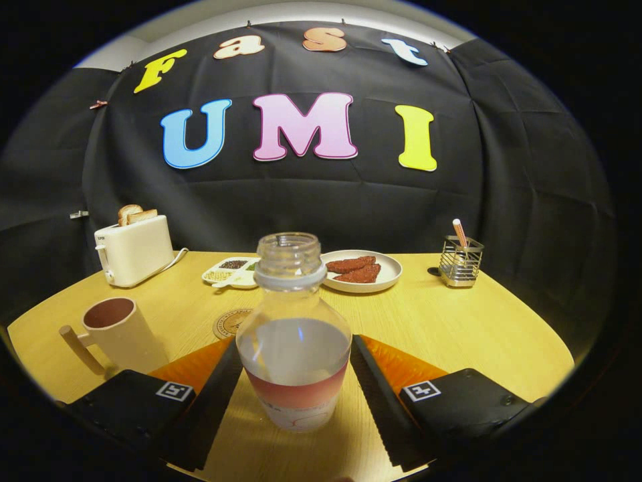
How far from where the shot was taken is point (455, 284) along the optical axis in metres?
0.376

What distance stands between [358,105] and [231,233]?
26.44 inches

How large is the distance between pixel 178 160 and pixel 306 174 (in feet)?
1.577

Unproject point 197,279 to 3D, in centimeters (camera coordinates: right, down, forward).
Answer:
(-26.9, 9.5, 41.9)

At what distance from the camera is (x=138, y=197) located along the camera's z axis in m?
0.645

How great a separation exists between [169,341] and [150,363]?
89mm

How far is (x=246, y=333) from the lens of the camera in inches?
4.13

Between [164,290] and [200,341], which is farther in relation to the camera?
[164,290]

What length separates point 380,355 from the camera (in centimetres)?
10.7

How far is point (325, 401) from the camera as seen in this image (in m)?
0.105

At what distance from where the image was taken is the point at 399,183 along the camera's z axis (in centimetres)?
67.1

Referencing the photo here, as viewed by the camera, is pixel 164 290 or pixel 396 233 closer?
pixel 164 290

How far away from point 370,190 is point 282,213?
294mm

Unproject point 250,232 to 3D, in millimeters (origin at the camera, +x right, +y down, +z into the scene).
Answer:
(-233, -33, 699)

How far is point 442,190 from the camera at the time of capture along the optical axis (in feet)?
2.223

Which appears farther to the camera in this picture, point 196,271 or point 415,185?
point 415,185

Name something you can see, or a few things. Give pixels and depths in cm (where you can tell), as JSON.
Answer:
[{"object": "small divided tray", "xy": [229, 271], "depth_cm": 43.8}, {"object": "wire holder", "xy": [461, 261]}, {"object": "bottle", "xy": [295, 335], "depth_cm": 9.8}, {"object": "cream cup", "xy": [120, 331]}, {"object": "round coaster", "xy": [229, 323], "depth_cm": 26.0}, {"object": "tabletop", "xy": [457, 321], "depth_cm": 27.5}]

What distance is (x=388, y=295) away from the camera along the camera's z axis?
1.233ft
